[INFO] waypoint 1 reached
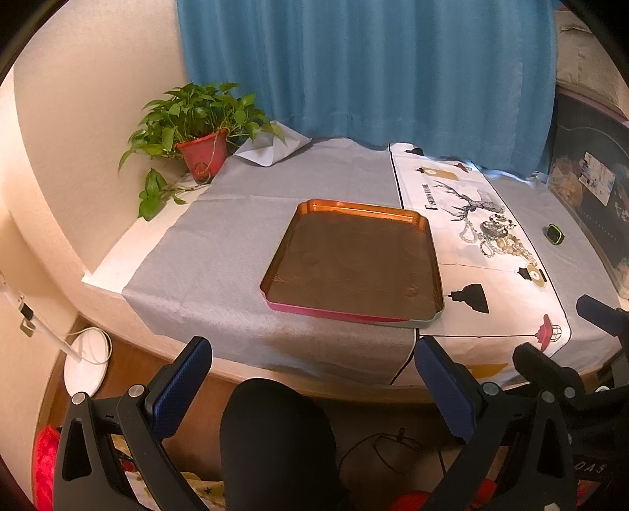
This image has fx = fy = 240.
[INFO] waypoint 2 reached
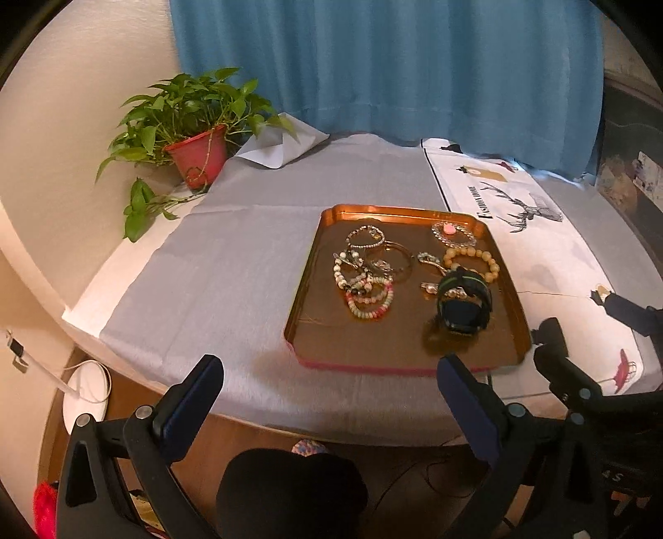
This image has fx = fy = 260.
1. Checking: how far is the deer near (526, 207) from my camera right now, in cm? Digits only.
38.9
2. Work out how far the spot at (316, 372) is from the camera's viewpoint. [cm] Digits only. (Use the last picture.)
22.2
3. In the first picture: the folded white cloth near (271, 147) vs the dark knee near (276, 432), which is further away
folded white cloth
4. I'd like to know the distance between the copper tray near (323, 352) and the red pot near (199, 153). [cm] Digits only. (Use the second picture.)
49.2
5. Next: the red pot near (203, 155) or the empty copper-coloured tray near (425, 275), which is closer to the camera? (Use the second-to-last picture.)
empty copper-coloured tray
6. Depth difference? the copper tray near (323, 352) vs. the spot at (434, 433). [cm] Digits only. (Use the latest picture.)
5.3
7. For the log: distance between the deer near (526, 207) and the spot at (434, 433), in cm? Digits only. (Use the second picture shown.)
46.7
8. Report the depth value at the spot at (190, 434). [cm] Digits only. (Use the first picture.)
60.6
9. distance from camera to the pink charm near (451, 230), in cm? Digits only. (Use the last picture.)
34.0
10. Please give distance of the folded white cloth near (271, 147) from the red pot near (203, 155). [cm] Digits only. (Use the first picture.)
20.2
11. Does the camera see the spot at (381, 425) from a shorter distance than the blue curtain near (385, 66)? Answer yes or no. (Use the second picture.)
Yes
